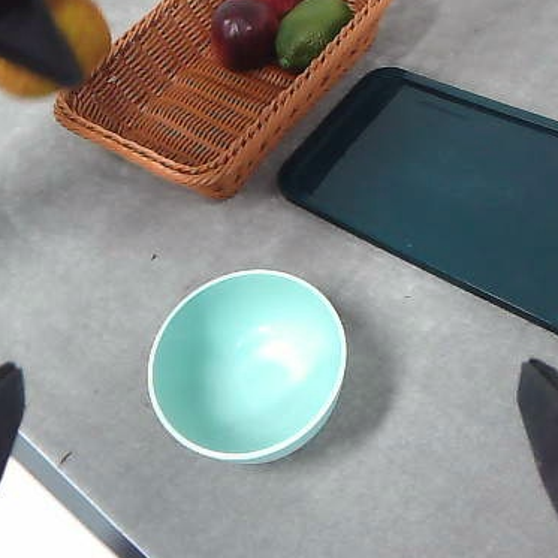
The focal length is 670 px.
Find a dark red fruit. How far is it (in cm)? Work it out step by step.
Location: (243, 30)
Opposite edges: (211, 34), (274, 34)
Span in the image = 274 - 211 = 63 px
Real span ~ 5.5 cm
Depth = focal length * real span / span in the image = 670 * 5.5 / 63 = 58.5 cm
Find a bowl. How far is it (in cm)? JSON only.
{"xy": [246, 365], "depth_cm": 44.4}
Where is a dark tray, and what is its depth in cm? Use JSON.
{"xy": [485, 201], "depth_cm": 48.9}
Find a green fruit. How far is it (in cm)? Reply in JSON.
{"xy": [310, 30], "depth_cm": 55.9}
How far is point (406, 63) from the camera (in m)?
0.596
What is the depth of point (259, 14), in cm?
57.6
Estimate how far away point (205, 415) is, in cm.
41.4
